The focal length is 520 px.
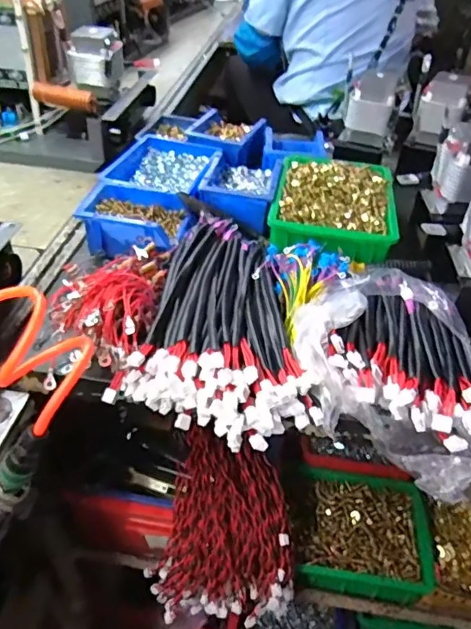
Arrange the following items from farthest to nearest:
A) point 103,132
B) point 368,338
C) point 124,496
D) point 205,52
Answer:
point 205,52 > point 103,132 > point 124,496 > point 368,338

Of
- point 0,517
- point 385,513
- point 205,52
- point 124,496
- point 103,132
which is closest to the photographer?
point 0,517

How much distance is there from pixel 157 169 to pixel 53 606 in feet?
2.576

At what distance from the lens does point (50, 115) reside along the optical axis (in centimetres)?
108.1

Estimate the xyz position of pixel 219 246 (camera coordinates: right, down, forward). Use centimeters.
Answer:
(-2.2, -9.1, 69.7)

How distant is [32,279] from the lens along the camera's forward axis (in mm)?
714

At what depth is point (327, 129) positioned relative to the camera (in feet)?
4.448

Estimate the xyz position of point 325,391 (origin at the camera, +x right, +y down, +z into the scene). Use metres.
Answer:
(0.089, 0.076, 0.513)

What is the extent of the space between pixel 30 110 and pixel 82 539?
2.655 ft

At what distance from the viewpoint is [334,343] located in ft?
1.822

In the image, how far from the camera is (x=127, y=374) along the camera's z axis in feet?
1.787

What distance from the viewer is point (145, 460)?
83.9 cm

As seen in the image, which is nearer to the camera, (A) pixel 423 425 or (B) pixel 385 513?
(A) pixel 423 425

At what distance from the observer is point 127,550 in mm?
798

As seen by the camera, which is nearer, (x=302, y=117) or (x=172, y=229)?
(x=172, y=229)

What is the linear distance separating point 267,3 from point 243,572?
135.0cm

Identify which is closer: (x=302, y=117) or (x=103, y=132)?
(x=103, y=132)

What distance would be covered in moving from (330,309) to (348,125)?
0.520m

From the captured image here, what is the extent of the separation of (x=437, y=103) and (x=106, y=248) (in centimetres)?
63.6

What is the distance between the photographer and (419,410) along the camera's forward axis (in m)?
0.508

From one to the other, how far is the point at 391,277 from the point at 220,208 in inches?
10.82

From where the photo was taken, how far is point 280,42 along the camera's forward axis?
140.4 cm

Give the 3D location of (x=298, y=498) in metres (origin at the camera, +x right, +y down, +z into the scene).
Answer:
(0.107, 0.310, 0.873)
